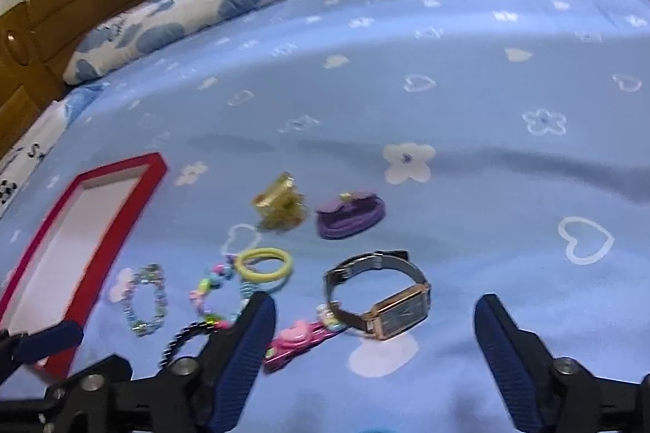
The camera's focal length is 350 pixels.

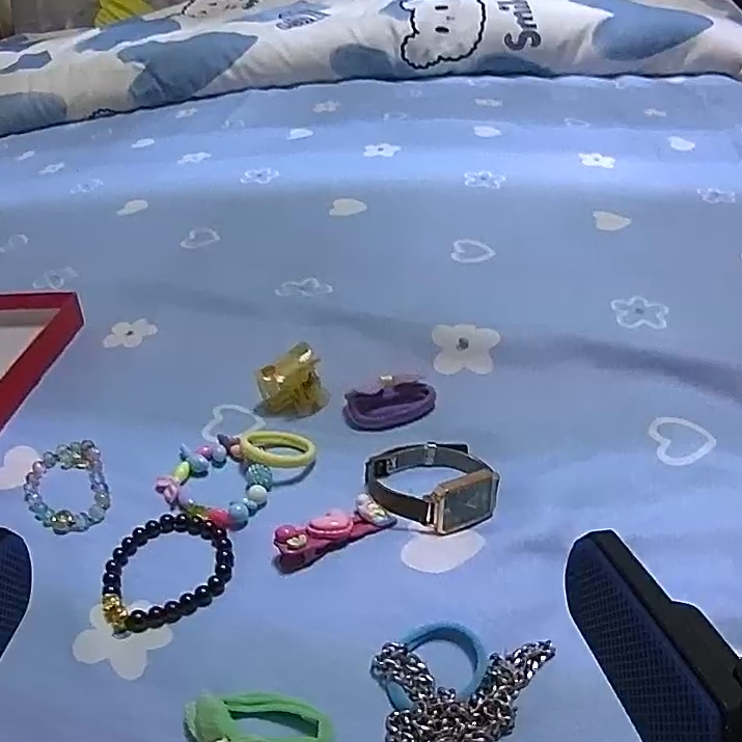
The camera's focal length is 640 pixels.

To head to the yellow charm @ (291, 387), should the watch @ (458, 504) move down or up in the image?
Up
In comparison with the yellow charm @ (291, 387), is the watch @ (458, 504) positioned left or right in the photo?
Right
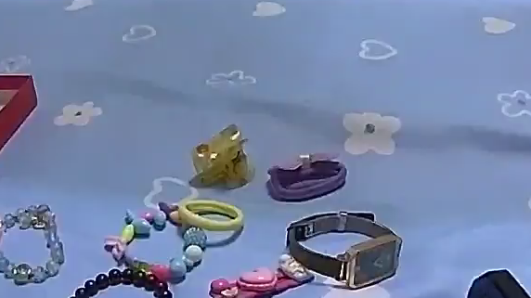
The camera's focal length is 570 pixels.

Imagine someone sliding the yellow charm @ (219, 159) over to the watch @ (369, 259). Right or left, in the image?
Right
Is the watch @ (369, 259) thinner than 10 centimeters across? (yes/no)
Yes
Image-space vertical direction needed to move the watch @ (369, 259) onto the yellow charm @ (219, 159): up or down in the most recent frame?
Up
